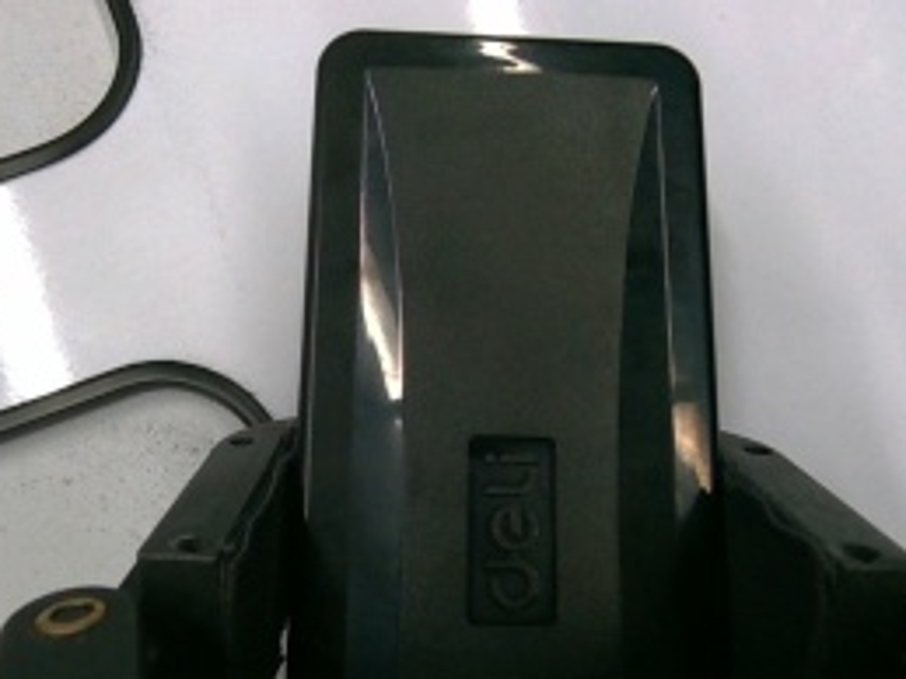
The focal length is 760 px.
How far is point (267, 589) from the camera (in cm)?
7.2
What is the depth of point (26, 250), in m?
0.119
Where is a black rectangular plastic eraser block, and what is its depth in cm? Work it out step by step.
Position in the image: (508, 621)
Edge pixels: (306, 435), (711, 435)
Apparent span = 711 − 306 = 405 px
Real span ≈ 4.2 cm
Distance from the camera = focal length × real span ÷ apparent span = 760 × 4.2 ÷ 405 = 7.9 cm
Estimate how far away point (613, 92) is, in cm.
8.5
